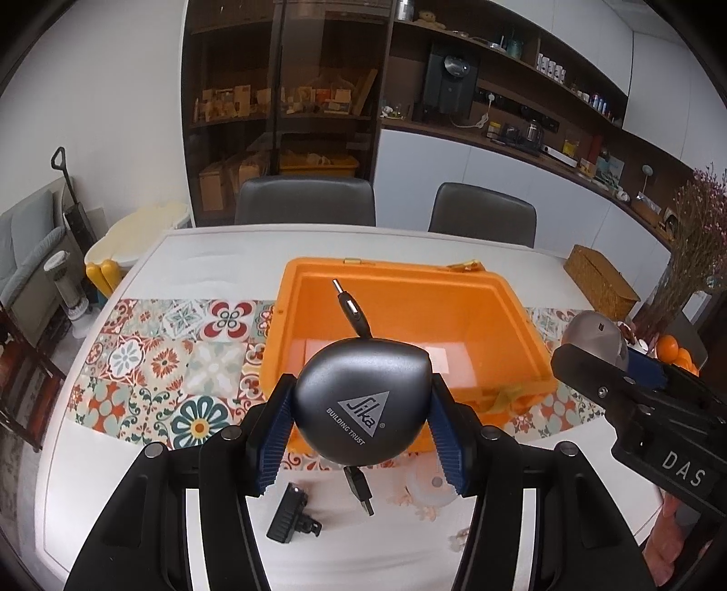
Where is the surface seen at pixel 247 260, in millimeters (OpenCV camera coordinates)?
(-245, -107, 570)

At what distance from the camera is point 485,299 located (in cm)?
37.2

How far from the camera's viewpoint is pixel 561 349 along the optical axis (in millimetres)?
117

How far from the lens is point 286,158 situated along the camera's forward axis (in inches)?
45.82

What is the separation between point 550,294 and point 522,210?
1.020ft

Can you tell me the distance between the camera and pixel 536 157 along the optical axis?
1078 millimetres

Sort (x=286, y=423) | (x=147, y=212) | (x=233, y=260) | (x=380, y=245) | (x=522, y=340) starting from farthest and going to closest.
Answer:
(x=147, y=212) → (x=380, y=245) → (x=233, y=260) → (x=522, y=340) → (x=286, y=423)

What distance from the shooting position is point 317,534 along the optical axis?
221 millimetres

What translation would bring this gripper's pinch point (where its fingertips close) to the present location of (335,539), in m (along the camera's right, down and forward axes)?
(-0.027, 0.215, 0.096)

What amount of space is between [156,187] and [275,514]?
179.3cm

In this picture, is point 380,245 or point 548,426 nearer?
point 548,426

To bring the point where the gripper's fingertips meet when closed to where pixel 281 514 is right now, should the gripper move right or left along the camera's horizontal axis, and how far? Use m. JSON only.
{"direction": "left", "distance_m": 0.081}

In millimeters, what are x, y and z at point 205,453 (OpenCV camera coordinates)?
(-45, 42, 64)

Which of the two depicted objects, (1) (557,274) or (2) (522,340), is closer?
(2) (522,340)

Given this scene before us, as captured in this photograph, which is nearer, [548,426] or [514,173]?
[548,426]

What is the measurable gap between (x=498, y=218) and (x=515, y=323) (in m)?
0.588

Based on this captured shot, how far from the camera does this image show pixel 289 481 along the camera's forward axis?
0.888 ft

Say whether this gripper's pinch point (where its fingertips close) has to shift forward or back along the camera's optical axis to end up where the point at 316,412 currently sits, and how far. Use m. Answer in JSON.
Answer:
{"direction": "back", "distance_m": 0.034}

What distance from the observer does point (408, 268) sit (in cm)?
34.3

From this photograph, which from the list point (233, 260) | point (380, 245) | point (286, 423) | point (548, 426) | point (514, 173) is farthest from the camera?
point (514, 173)

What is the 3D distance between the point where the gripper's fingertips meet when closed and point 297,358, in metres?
0.264

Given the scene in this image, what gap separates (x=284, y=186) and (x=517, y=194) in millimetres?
1090

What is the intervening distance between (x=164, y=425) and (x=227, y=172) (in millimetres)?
1229

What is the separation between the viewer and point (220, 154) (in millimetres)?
1134

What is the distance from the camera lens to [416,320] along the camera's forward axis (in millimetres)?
396

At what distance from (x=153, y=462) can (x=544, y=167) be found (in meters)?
1.558

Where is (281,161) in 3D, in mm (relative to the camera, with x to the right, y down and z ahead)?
(-366, -689, 1134)
